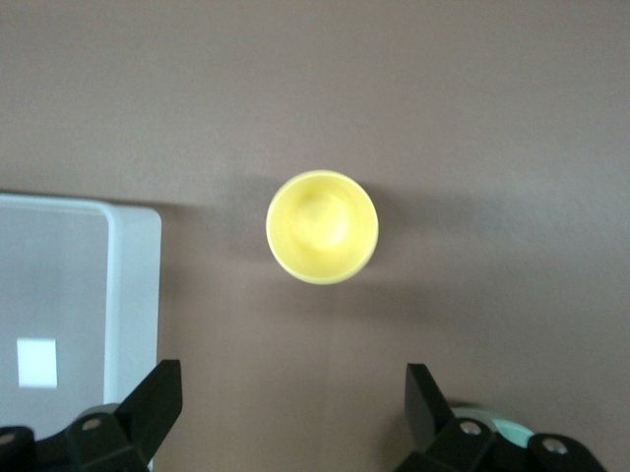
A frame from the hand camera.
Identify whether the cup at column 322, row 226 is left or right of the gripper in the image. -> right
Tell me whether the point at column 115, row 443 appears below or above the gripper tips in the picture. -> below
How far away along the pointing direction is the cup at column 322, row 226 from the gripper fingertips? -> roughly 19 cm
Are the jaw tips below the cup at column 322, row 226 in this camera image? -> yes
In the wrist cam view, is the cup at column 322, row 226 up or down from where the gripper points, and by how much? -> up 6 cm
